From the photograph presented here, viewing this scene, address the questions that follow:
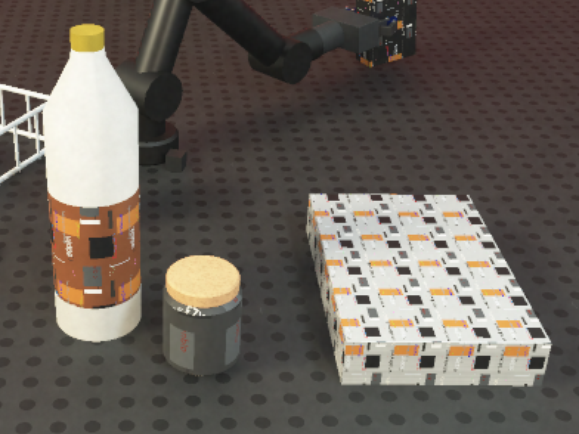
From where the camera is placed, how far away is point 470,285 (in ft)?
3.133

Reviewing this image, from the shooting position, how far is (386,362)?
0.878m

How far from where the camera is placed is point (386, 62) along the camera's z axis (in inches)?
62.62

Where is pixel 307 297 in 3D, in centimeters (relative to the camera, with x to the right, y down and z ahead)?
(1.9, 8.6, 100.5)

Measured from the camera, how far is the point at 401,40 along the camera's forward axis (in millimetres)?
1584

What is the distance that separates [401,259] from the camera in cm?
98.8

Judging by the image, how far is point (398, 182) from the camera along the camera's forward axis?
1.247 m

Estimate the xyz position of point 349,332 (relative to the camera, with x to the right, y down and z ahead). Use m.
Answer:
(0.054, 0.107, 0.873)

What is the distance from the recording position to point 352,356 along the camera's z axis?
0.871 m

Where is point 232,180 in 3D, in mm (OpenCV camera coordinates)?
(-75, -48, 1221)

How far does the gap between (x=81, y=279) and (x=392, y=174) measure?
0.527 metres

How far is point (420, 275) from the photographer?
3.164 ft

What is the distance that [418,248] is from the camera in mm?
1008
